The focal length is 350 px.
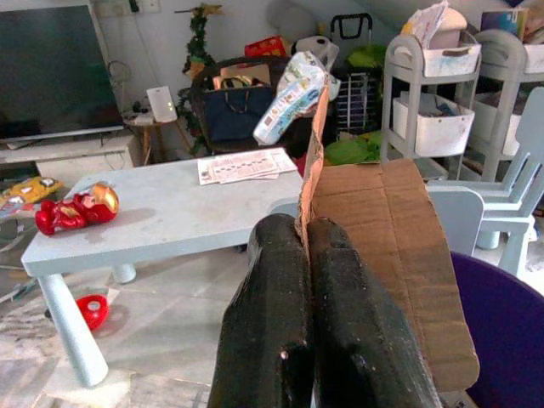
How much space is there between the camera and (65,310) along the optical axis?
89.9cm

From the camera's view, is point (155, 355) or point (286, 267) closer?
point (286, 267)

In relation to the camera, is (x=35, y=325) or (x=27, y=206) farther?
(x=27, y=206)

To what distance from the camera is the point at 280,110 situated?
1.467 m

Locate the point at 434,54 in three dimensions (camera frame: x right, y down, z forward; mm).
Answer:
(592, -550, 1257)

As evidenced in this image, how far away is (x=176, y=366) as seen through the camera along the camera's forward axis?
1054 mm

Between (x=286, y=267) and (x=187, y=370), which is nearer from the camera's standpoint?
(x=286, y=267)

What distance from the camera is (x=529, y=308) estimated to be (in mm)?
446

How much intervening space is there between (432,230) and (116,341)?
1255 mm

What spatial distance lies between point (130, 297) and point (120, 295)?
0.155ft

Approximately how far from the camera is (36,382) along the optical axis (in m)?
1.042

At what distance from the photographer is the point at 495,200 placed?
122.4 cm

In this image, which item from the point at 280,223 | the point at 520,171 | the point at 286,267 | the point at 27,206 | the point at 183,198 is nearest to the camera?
the point at 286,267

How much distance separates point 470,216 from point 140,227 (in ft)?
2.469

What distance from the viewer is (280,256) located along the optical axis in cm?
7.1

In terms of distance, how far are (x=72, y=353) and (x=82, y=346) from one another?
2.9 centimetres

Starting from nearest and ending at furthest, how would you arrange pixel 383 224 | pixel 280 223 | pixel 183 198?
1. pixel 280 223
2. pixel 383 224
3. pixel 183 198

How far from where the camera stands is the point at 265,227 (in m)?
0.087

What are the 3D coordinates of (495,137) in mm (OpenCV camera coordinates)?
(894, -272, 1382)

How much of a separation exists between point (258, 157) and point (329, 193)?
3.530ft

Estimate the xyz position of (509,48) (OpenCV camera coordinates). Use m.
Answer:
(0.870, -0.575, 1.262)

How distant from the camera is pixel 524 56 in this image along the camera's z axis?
4.012ft

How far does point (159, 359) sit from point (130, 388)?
108mm
